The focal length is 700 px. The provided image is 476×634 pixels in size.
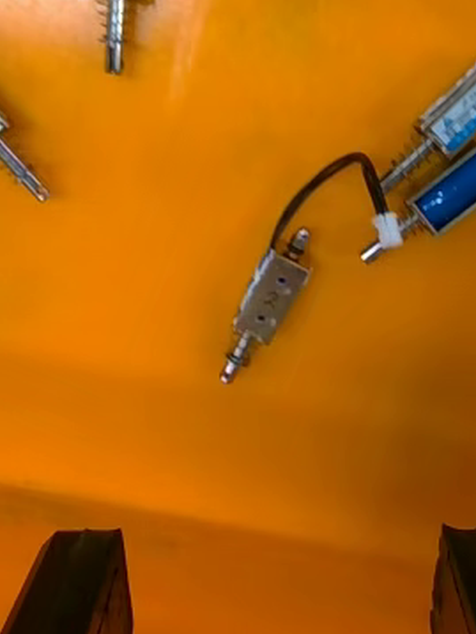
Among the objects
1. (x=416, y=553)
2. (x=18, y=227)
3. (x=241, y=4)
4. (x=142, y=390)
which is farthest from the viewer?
(x=416, y=553)

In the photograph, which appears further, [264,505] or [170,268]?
[264,505]

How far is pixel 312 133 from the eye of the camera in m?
0.22

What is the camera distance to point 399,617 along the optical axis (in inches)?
9.98

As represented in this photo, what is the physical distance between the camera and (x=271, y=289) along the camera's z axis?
0.727 feet

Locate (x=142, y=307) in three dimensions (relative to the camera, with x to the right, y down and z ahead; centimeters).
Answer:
(-3.2, -0.4, 24.3)

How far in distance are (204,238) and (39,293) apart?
5.9 cm

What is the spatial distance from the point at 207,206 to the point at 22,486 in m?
0.13

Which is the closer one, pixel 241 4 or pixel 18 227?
pixel 241 4

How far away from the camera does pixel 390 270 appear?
234 millimetres

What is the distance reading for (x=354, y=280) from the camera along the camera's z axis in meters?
0.24

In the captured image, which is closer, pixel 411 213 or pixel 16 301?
pixel 411 213

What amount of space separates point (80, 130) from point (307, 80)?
74 millimetres

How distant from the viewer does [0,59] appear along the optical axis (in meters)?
0.21

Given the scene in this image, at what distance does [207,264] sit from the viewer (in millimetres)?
236

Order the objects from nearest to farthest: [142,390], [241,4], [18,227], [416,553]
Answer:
[241,4] < [18,227] < [142,390] < [416,553]

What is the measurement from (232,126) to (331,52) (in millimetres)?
39

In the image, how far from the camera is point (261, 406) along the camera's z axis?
0.26m

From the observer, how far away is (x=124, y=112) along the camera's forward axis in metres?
0.22

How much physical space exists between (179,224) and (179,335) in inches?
1.57

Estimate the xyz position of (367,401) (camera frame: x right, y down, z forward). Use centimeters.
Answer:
(4.6, 3.0, 25.3)

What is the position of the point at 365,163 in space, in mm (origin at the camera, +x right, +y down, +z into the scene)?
(35, -43, 189)

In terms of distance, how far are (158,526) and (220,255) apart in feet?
0.35
